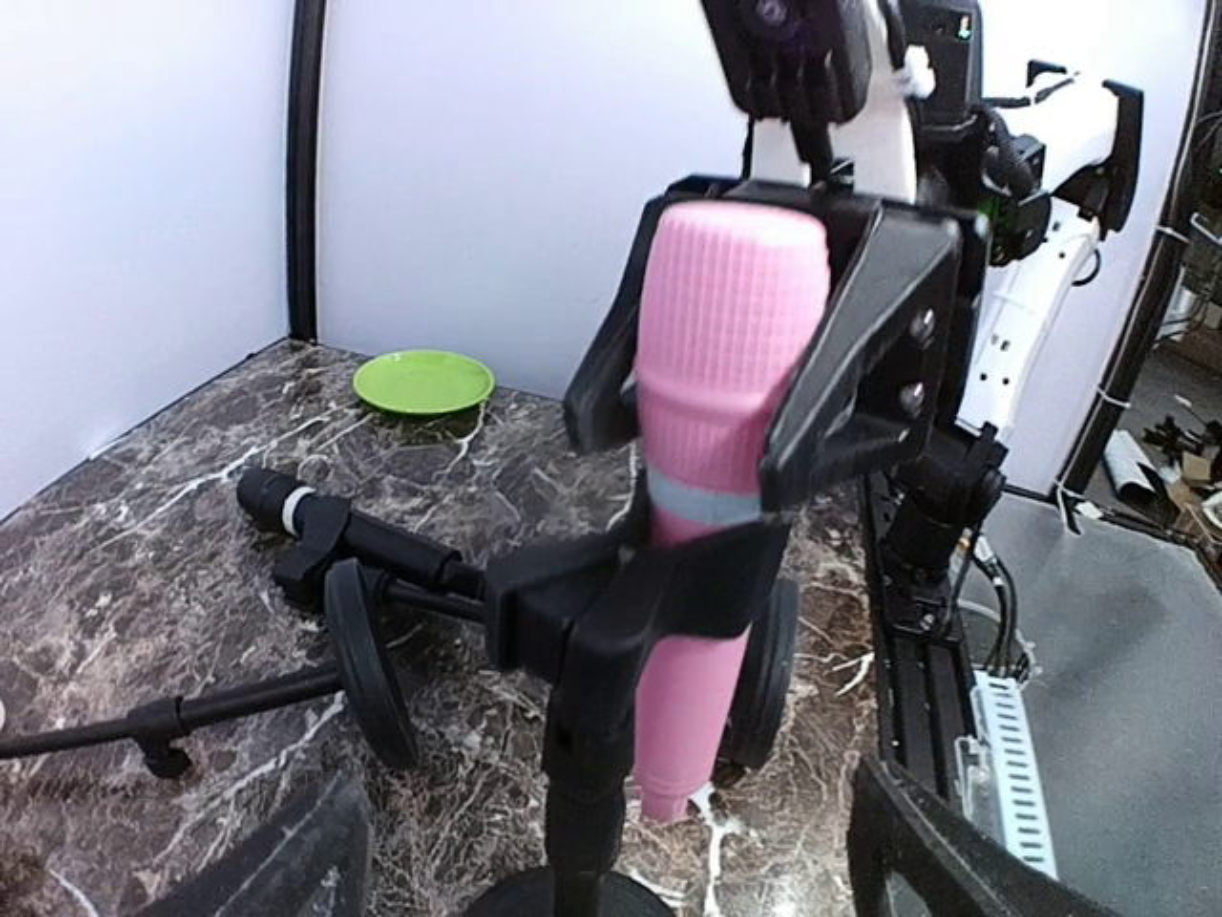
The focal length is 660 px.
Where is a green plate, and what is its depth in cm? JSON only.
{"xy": [424, 379], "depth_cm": 70.3}
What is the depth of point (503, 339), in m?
0.784
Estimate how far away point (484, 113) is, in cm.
65.4
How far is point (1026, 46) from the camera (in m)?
0.461
